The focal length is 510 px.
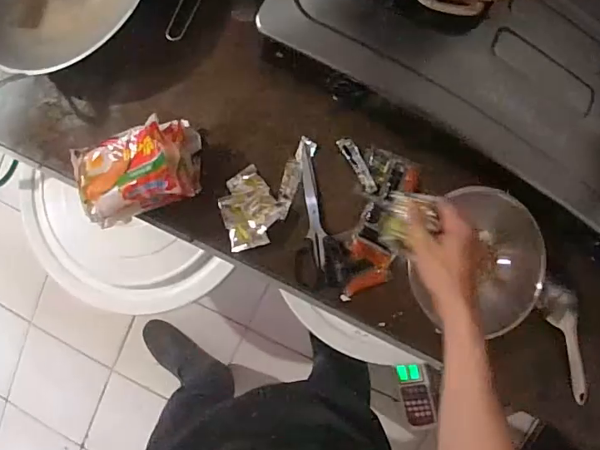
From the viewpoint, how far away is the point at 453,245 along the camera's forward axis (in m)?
0.526

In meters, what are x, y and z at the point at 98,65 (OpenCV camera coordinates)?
(-0.295, -0.246, 0.698)

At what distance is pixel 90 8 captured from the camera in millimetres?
703

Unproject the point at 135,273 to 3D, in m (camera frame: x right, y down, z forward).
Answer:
(-0.309, 0.090, 0.925)

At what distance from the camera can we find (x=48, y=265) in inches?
37.20

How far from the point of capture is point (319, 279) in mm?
714

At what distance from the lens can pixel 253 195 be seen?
0.701 metres

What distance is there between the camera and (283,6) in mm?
586

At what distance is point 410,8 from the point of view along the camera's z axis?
1.901 ft

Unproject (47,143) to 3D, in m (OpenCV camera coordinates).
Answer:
(-0.384, -0.134, 0.712)

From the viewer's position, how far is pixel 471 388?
467 millimetres

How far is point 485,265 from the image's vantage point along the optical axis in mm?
692
